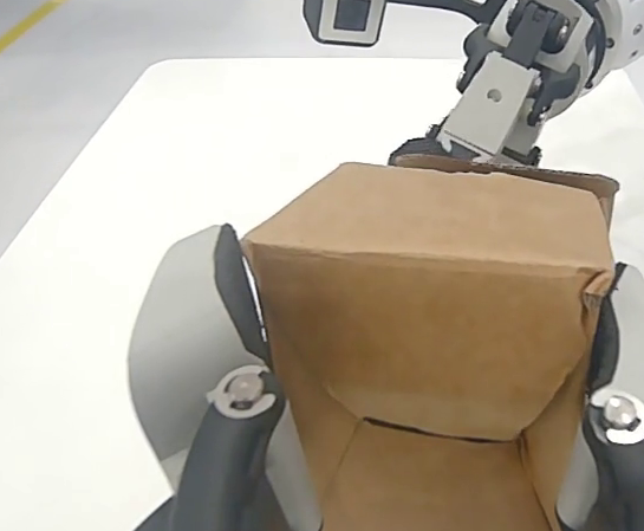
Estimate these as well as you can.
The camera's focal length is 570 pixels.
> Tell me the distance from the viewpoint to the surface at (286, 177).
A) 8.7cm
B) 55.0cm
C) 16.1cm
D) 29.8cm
B)
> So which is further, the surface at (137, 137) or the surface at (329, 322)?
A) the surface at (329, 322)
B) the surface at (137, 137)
B)
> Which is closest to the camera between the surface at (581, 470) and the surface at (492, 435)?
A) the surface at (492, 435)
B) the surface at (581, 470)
B)
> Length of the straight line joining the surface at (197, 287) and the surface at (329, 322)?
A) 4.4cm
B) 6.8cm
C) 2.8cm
C)
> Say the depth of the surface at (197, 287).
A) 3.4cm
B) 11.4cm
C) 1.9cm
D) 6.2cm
B)
